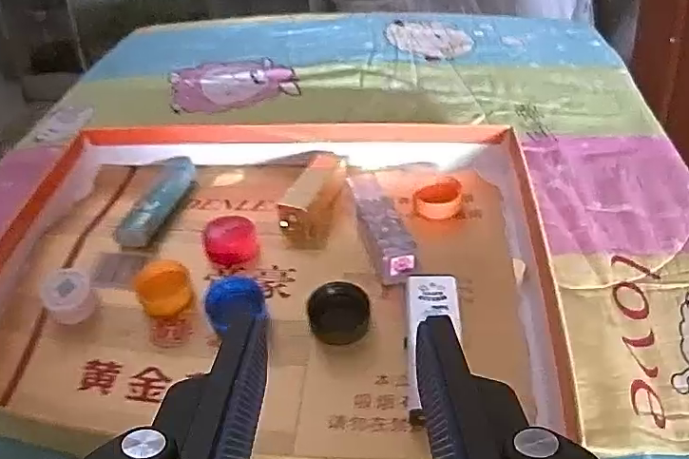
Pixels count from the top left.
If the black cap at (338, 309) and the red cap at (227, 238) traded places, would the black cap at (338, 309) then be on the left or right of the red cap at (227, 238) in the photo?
Left
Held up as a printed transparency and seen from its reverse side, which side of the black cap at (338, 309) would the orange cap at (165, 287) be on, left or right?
Right
